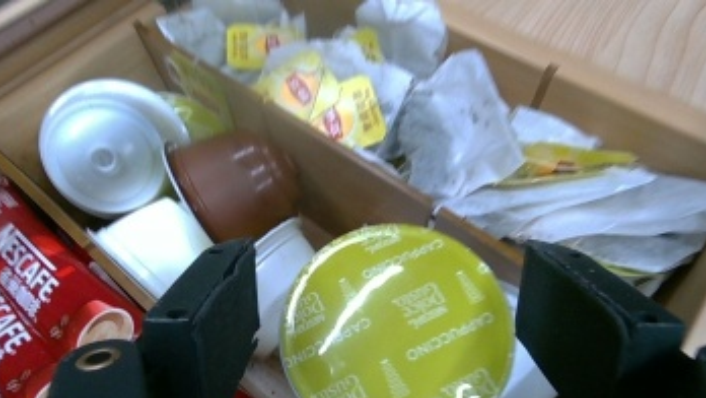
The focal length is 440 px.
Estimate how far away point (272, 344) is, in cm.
13.3
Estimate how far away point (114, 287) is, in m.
0.121
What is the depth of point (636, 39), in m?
0.256
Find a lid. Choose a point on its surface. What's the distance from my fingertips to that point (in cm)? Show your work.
Where the fingertips would meet: at (382, 273), depth ~ 11.4 cm
Lid: at (396, 338), depth ~ 8.3 cm
Ahead = object depth - fingertip depth = 8.3 - 11.4 = -3.1 cm
Right of the fingertips ~ 0.0 cm
Down from the fingertips ~ 1.0 cm
Total distance = sqrt(ahead**2 + right**2 + down**2) = sqrt((-3.1)**2 + 0.0**2 + 1.0**2) = 3.3 cm
